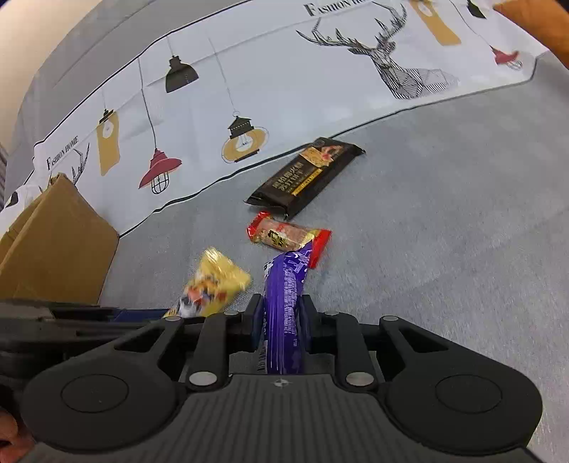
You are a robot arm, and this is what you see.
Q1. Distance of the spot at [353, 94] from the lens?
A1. Looks like 29.5 cm.

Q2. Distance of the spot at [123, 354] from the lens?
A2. Looks like 6.0 cm.

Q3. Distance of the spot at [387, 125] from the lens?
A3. Looks like 25.5 cm.

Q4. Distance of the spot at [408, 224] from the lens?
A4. Looks like 17.0 cm.

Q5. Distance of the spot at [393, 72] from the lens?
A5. Looks like 28.9 cm.

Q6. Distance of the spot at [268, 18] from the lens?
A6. Looks like 31.4 cm.

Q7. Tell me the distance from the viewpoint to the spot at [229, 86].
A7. Looks like 33.2 cm.

